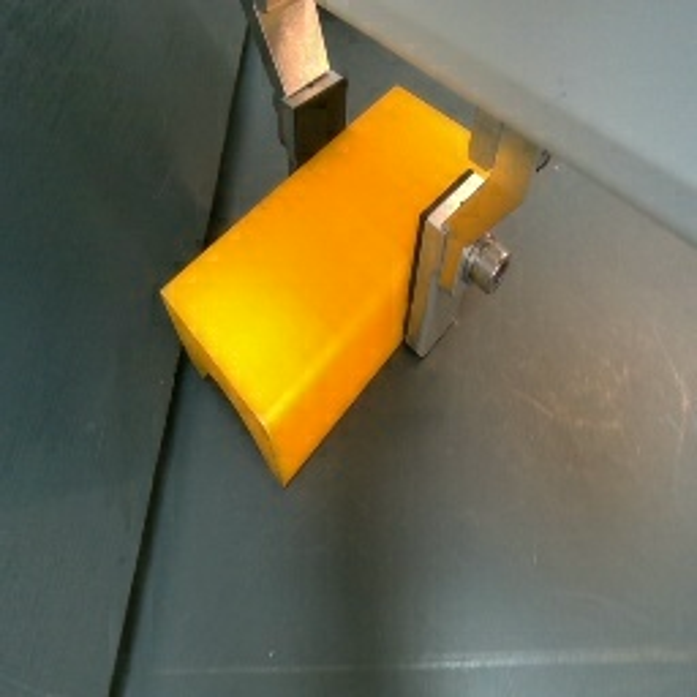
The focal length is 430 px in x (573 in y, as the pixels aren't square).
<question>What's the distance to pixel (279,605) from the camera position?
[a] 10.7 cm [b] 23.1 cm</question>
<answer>[a]</answer>
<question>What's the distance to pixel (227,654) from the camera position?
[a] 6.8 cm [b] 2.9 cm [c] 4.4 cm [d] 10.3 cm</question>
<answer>[d]</answer>
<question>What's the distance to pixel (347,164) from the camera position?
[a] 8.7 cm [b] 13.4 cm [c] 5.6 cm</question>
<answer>[b]</answer>
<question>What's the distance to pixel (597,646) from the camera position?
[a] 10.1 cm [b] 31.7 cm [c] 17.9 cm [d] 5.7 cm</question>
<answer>[a]</answer>
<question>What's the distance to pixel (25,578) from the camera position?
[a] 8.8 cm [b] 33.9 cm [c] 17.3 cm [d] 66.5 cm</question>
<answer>[a]</answer>
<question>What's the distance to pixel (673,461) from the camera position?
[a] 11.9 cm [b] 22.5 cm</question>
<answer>[a]</answer>
